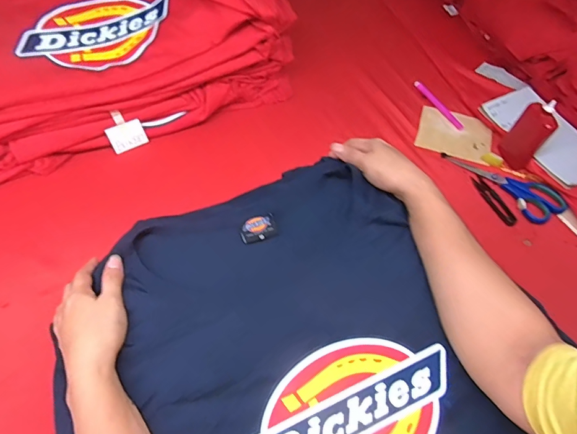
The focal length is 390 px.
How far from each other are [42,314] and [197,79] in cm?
39.7

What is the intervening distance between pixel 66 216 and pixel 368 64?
0.592 metres

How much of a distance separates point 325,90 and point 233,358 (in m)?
0.527

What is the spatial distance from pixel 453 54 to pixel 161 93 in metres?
0.575

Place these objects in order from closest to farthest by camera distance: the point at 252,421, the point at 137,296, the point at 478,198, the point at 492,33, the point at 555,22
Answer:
the point at 252,421 → the point at 137,296 → the point at 478,198 → the point at 555,22 → the point at 492,33

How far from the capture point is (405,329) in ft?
1.357

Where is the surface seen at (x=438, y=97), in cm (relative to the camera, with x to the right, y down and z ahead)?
(27.7, -22.0, 72.9)

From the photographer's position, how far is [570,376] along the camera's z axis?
0.308 m

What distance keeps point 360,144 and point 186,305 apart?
0.294 metres

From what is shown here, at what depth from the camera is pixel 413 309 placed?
1.386 feet

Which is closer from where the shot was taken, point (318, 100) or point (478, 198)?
point (478, 198)

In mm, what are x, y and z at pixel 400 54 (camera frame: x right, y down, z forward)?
(224, -323, 786)

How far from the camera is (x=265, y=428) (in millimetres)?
364

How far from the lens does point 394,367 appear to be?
40.0cm

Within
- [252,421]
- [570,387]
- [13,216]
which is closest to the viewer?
[570,387]

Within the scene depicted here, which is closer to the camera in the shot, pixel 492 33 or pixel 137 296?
pixel 137 296

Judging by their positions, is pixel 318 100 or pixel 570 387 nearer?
pixel 570 387

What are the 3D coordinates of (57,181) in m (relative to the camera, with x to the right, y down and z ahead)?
(-0.346, -0.053, 0.591)

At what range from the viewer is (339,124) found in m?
0.689

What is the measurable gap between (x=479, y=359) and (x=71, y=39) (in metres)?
0.683

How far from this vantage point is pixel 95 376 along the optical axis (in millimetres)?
350

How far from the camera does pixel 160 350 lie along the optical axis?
1.252 feet

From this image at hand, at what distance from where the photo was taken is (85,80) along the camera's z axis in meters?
0.573
